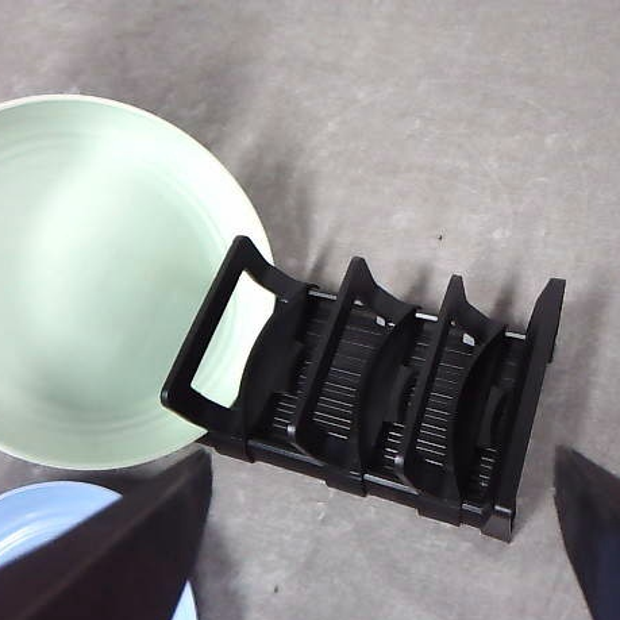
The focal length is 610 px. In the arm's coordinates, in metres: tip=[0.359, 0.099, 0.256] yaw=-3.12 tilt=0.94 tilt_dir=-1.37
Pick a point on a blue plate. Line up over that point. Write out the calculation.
Blue plate: pixel (22, 519)
Spot straight below the gripper: (483, 607)
Gap right in the picture ≈ -0.269 m
Gap up in the picture ≈ 0.051 m
Picture right, in the arm's axes = (cos(yaw), sin(yaw)) = (cos(-3.12), sin(-3.12)) = (-1.000, -0.022)
Picture up, in the arm's axes = (-sin(yaw), cos(yaw)) = (0.022, -1.000)
Move = gap right · picture right + gap up · picture up = -0.269 · (-1.000, -0.022) + 0.051 · (0.022, -1.000) = (0.270, -0.045) m
Target = tip + move = (0.359, 0.099) + (0.270, -0.045) = (0.629, 0.054) m
Distance to move = √(0.270² + (-0.045)²) = 0.274 m
Already lined up (within 0.02 m)? 0.274 ≥ 0.02, so no
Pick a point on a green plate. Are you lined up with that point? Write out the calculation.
Green plate: pixel (91, 219)
Spot straight below the gripper: (483, 607)
Gap right in the picture ≈ -0.195 m
Gap up in the picture ≈ 0.191 m
Picture right, in the arm's axes = (cos(yaw), sin(yaw)) = (cos(-3.12), sin(-3.12)) = (-1.000, -0.022)
Picture up, in the arm's axes = (-sin(yaw), cos(yaw)) = (0.022, -1.000)
Move = gap right · picture right + gap up · picture up = -0.195 · (-1.000, -0.022) + 0.191 · (0.022, -1.000) = (0.199, -0.187) m
Target = tip + move = (0.359, 0.099) + (0.199, -0.187) = (0.558, -0.088) m
Distance to move = √(0.199² + (-0.187)²) = 0.273 m
Lined up (within 0.02 m)? 0.273 ≥ 0.02, so no
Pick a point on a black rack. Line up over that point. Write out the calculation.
Black rack: pixel (369, 395)
Spot straight below the gripper: (483, 607)
Gap right in the picture ≈ -0.052 m
Gap up in the picture ≈ 0.105 m
Picture right, in the arm's axes = (cos(yaw), sin(yaw)) = (cos(-3.12), sin(-3.12)) = (-1.000, -0.022)
Picture up, in the arm's axes = (-sin(yaw), cos(yaw)) = (0.022, -1.000)
Move = gap right · picture right + gap up · picture up = -0.052 · (-1.000, -0.022) + 0.105 · (0.022, -1.000) = (0.054, -0.104) m
Target = tip + move = (0.359, 0.099) + (0.054, -0.104) = (0.413, -0.005) m
Distance to move = √(0.054² + (-0.104)²) = 0.117 m
Already lined up (within 0.02 m)? 0.117 ≥ 0.02, so no
